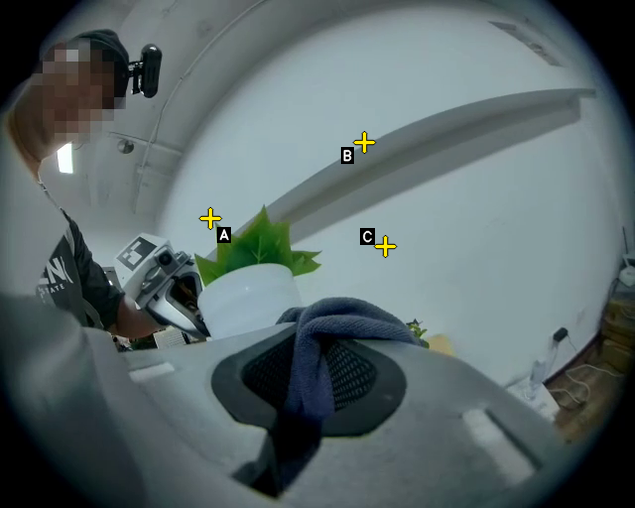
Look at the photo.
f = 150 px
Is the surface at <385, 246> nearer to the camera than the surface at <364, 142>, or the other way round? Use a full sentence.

Between the surface at <364, 142> and the surface at <385, 246>, the one more in the foreground is the surface at <364, 142>.

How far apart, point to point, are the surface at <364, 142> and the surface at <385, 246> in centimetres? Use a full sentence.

A string stretched from the surface at <364, 142> to the surface at <385, 246> would measure 37.9cm.

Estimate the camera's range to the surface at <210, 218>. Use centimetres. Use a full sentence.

From the lens, the surface at <210, 218> is about 83.0cm away.

